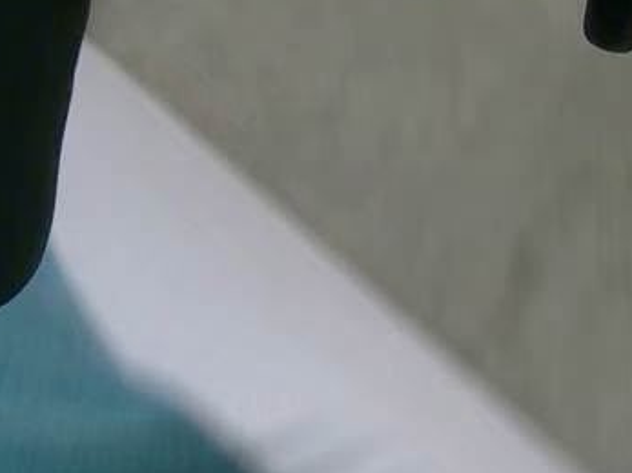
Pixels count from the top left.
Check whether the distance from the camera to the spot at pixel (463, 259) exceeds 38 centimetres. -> yes
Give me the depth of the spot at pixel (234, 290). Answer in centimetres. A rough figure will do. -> I'd estimate 52 centimetres.
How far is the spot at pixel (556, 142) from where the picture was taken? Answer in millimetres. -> The spot at pixel (556, 142) sits about 574 millimetres away.
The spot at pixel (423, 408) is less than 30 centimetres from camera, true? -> no
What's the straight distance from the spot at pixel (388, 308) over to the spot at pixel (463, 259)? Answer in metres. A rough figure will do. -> approx 0.08 metres
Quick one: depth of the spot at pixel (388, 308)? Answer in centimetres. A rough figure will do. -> Roughly 64 centimetres from the viewpoint.
